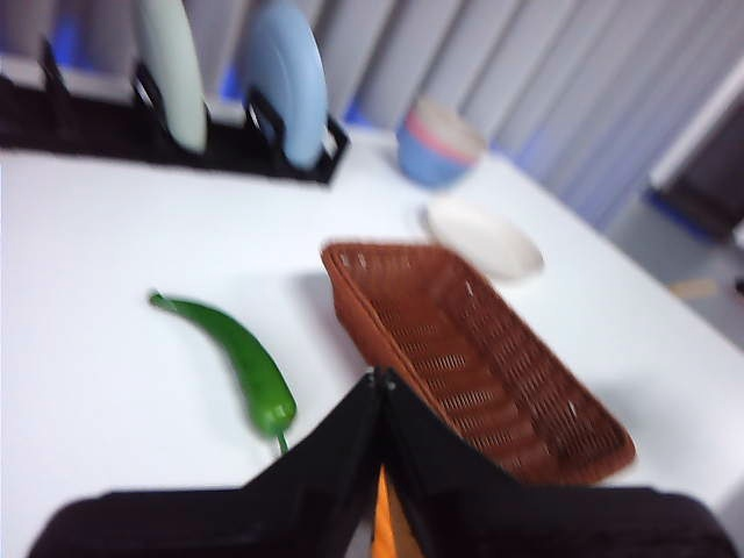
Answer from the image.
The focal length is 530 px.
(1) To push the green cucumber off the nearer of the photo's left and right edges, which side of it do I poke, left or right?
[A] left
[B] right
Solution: [B] right
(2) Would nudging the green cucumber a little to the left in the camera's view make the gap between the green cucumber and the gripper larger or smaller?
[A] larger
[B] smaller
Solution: [A] larger
